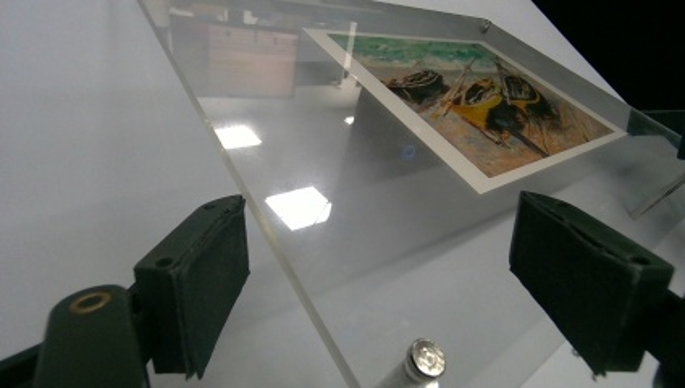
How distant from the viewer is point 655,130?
11.29 inches

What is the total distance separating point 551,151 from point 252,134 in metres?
0.148

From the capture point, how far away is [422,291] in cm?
16.2

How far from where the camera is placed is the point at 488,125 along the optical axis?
173 mm

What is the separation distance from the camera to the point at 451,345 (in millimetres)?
154

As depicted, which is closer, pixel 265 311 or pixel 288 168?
pixel 265 311

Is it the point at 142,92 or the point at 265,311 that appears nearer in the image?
the point at 265,311

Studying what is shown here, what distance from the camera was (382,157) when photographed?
19.6 centimetres

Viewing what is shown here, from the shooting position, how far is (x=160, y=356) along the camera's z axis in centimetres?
6.3

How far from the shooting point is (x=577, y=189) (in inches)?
10.66

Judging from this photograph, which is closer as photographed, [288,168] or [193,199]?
[193,199]

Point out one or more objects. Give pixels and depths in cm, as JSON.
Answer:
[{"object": "small metal standoff screw", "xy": [424, 358], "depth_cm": 5.9}]

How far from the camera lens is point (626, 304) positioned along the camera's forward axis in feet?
0.209

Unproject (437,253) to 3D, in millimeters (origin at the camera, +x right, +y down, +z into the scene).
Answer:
(48, 30, 178)

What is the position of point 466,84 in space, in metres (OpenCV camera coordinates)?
(0.072, -0.064, 0.205)

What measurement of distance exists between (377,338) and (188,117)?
126 mm

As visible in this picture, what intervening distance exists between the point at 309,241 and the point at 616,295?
10.3 centimetres
